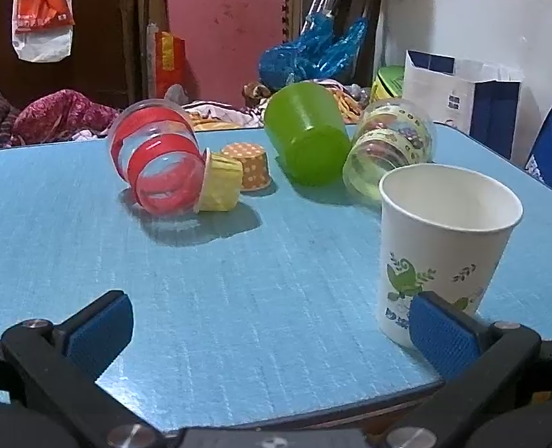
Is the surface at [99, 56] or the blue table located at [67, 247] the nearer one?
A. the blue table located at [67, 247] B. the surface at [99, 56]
A
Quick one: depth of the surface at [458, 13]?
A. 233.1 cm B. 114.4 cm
B
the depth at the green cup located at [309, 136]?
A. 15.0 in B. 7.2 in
A
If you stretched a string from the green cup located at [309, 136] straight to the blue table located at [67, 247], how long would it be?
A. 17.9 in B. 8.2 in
B
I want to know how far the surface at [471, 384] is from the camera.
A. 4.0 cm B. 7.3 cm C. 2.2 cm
B
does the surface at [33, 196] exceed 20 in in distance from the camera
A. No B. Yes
A
